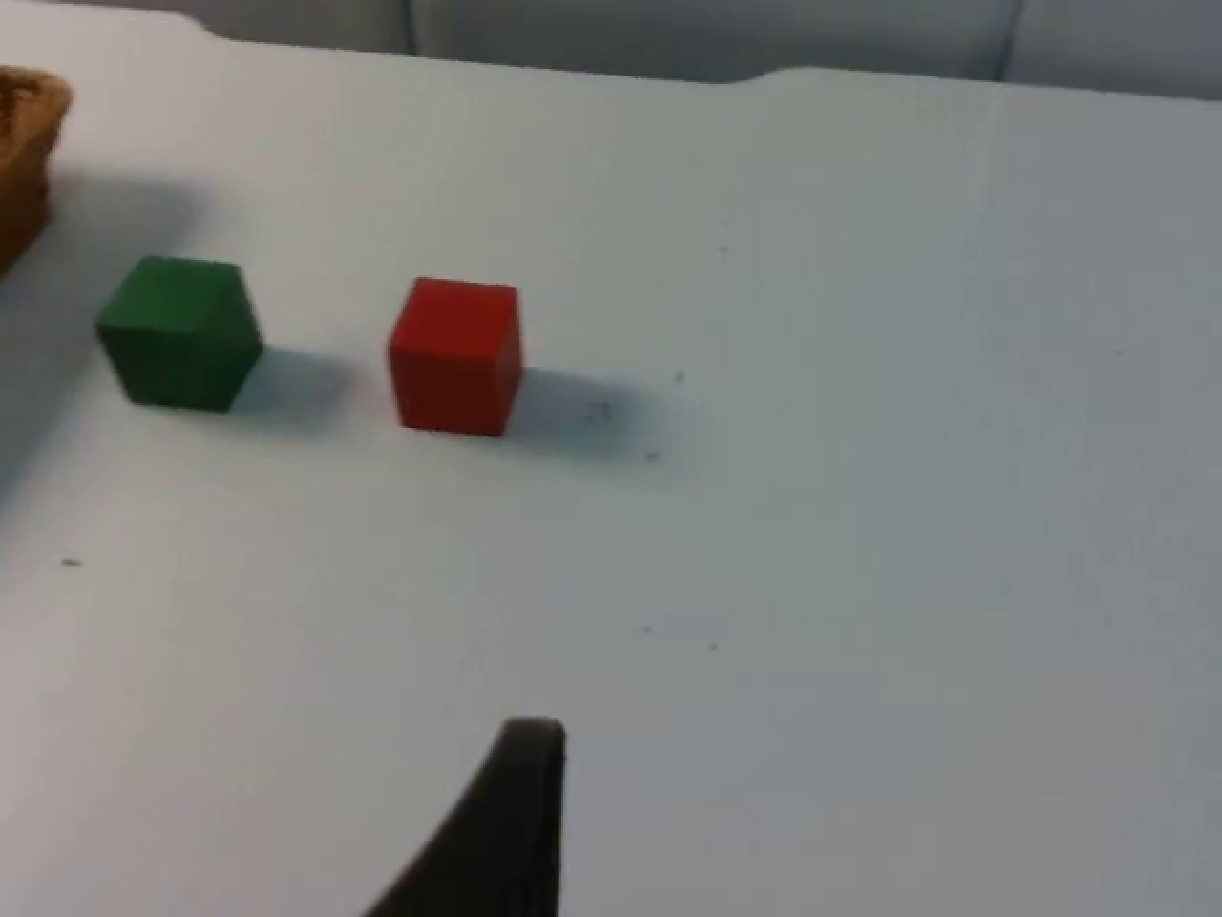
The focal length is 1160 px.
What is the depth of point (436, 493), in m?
0.519
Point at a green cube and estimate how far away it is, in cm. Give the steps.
Location: (182, 335)
Edges: (96, 325), (263, 341)
Size in pixels = sqrt((263 - 96)**2 + (341 - 325)**2) = 168 px
Physical size ~ 7.8 cm
Depth = focal length * physical size / size in pixels = 1160 * 7.8 / 168 = 53.9 cm
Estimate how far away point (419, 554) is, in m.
0.497
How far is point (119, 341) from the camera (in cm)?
52.5
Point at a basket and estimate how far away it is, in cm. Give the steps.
Location: (29, 144)
Edges: (36, 69), (36, 239)
Size in pixels = 239 - 69 = 170 px
Physical size ~ 9.1 cm
Depth = focal length * physical size / size in pixels = 1160 * 9.1 / 170 = 62.1 cm
